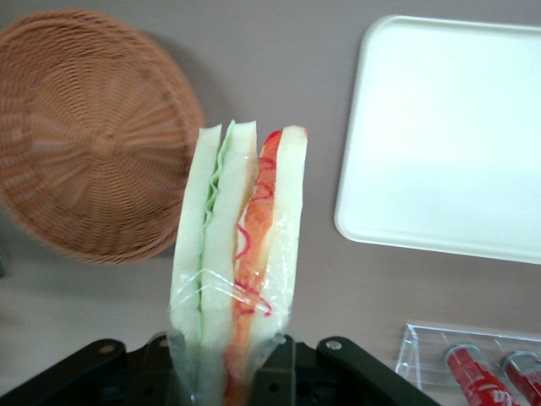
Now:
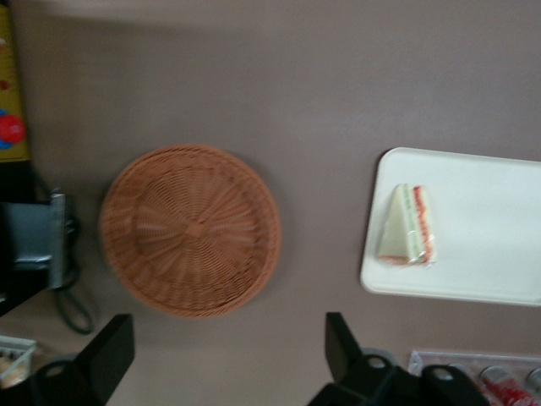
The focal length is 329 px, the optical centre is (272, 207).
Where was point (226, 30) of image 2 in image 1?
out of view
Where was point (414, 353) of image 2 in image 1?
[409, 327]
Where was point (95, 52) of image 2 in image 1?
out of view
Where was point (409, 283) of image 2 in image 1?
[404, 230]
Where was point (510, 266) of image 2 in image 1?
out of view
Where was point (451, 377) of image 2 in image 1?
on the gripper
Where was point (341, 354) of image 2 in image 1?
on the gripper
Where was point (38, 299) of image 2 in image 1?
out of view
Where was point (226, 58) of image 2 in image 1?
out of view
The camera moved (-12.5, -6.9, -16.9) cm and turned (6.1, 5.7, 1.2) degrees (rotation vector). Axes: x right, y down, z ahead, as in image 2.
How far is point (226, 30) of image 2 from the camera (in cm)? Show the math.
Same point in image 1: out of view, so can't triangulate
Depth ≈ 52.4 cm
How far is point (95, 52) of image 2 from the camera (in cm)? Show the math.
Same point in image 1: out of view, so can't triangulate
Depth ≈ 52.8 cm
